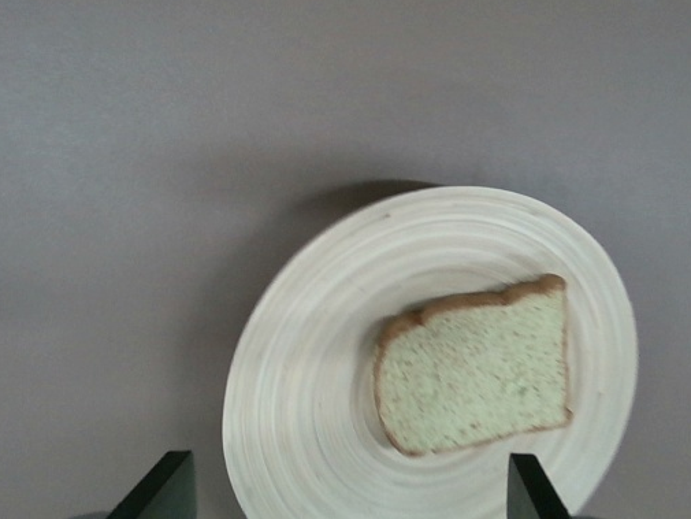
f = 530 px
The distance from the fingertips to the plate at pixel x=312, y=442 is 20.7 cm.
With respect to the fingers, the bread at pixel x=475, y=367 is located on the right.
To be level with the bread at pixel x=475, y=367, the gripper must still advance 20.4 cm.
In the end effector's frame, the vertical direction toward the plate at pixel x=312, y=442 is down.
